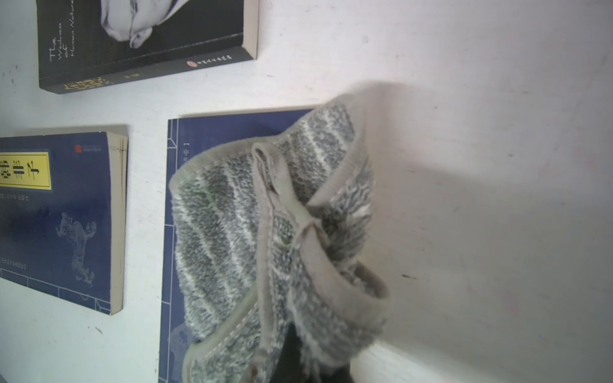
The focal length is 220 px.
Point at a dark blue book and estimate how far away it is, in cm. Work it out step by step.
Pixel: (62, 173)
Opposite edges: (59, 297), (63, 134)
Size in the image = √((63 − 59)² + (297 − 134)²) = 163 px
Physical size ≈ 13.2 cm
Depth = focal length × physical size / size in the image = 220 × 13.2 / 163 = 17.8 cm
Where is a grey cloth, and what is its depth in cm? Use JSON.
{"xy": [273, 198], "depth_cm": 8.8}
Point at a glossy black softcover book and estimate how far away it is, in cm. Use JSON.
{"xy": [105, 41], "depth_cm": 16.1}
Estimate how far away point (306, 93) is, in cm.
12.1
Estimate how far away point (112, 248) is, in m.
0.165
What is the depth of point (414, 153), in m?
0.105
